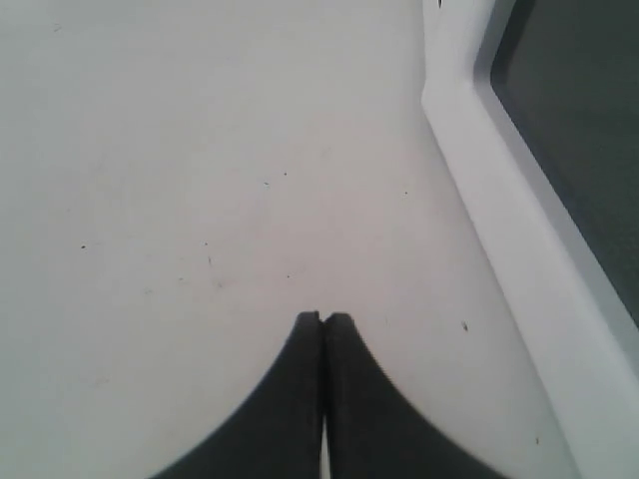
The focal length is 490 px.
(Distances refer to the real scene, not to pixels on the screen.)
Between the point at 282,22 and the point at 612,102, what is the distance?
1.062 feet

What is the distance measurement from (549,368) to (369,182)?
149 millimetres

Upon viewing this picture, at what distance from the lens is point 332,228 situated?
0.969ft

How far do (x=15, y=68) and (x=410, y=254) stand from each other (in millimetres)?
331

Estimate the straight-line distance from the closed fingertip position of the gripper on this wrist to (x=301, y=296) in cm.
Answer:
14.5

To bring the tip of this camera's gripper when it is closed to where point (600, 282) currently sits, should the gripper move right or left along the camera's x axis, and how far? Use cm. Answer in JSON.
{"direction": "right", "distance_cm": 10.9}

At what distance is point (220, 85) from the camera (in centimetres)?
38.2

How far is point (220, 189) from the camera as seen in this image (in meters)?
0.31

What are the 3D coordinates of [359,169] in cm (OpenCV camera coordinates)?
(2.8, -3.3, 32.9)

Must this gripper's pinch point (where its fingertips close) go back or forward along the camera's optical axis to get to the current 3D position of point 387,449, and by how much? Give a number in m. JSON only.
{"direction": "back", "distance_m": 0.055}

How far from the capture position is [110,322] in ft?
0.81

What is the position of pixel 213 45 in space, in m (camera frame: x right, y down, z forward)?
(-0.089, -0.146, 0.419)

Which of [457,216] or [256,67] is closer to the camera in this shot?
[457,216]

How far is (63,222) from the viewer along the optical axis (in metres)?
0.29

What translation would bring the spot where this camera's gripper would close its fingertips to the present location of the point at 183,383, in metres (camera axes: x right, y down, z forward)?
(-0.064, 0.046, 0.111)

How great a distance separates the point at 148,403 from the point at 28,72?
0.29 metres

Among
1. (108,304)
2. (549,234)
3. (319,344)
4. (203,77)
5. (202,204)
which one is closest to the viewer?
(319,344)

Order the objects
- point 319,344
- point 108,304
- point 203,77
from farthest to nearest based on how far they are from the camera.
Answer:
1. point 203,77
2. point 108,304
3. point 319,344

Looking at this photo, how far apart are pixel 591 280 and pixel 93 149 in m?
0.30

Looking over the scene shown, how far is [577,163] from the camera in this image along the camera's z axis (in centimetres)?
21.9

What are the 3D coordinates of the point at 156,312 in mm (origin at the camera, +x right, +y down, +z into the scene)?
(-83, 49, 253)

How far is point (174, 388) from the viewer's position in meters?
0.23

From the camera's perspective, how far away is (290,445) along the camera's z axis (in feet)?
0.22

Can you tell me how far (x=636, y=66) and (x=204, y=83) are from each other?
0.29 metres

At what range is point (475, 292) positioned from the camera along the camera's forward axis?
271 mm

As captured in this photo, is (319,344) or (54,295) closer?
(319,344)

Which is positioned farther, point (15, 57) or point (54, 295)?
point (15, 57)
